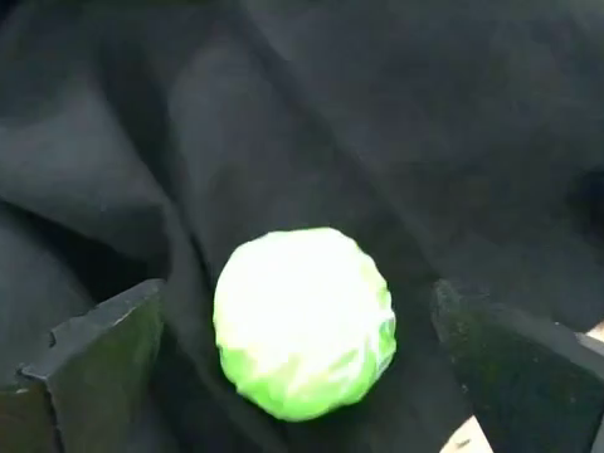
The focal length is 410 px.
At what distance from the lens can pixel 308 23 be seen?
0.414 feet

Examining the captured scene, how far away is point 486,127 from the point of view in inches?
5.07

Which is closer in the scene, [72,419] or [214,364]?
[72,419]

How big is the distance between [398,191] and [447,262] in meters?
0.027

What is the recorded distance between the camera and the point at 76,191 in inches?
4.29

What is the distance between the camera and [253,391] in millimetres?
98

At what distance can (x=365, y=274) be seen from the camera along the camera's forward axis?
0.353 ft

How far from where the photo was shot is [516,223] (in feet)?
0.431

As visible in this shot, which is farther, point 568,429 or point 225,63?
point 225,63

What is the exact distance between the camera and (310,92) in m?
0.128

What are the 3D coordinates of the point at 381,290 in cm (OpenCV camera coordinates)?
(2.1, 1.7, 11.1)

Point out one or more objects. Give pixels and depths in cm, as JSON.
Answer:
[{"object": "black cloth", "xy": [55, 164], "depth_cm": 10.8}, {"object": "lime-green ball", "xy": [303, 322], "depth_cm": 9.6}]

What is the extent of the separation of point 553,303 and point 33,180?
158 millimetres

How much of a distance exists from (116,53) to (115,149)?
3.2 centimetres

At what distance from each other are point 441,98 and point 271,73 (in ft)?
0.173

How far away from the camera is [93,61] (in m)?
0.121

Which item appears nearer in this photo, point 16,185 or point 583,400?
point 583,400

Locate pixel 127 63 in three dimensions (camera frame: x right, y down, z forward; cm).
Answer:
(-5.5, -5.2, 12.5)
